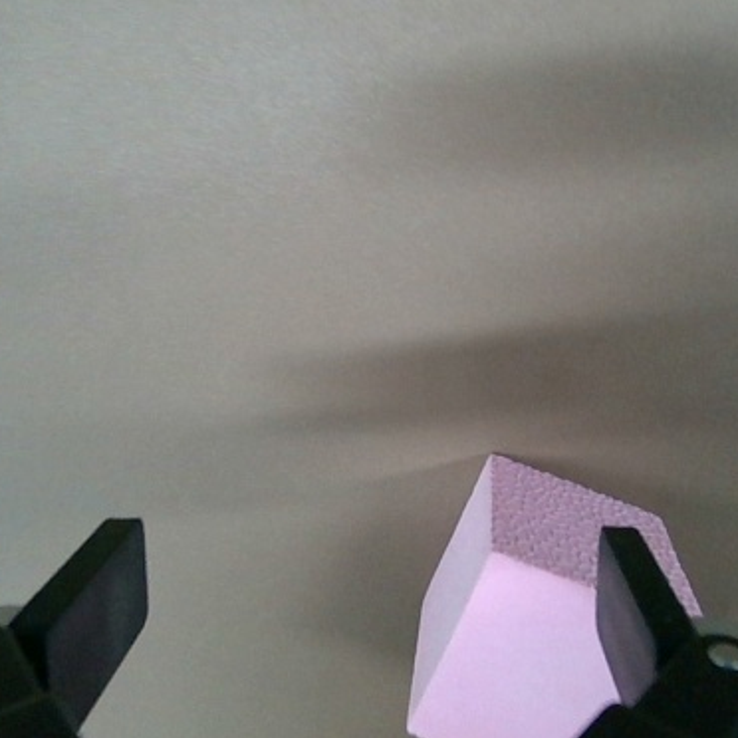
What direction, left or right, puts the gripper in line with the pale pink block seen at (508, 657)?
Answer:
Right
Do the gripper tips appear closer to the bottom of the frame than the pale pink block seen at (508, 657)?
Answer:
No
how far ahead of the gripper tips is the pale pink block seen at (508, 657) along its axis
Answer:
33 millimeters
